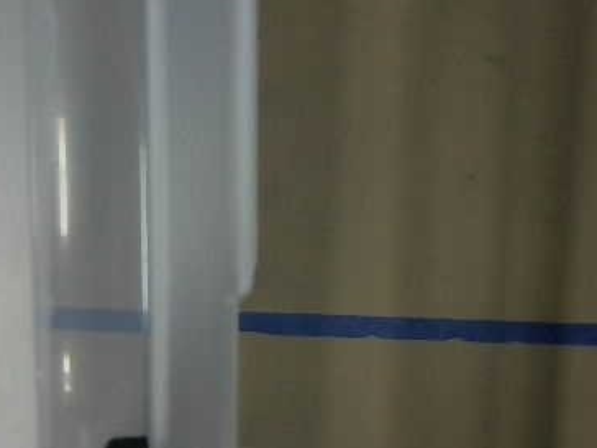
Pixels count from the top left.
the spot at (563,420) depth from viewpoint	33.2 centimeters.
distance between the spot at (563,420) and the spot at (317,163)	15.5 centimeters.
the spot at (578,406) depth value	33.1 centimeters.
sensor-to-spot at (317,163) distance	30.9 centimeters.
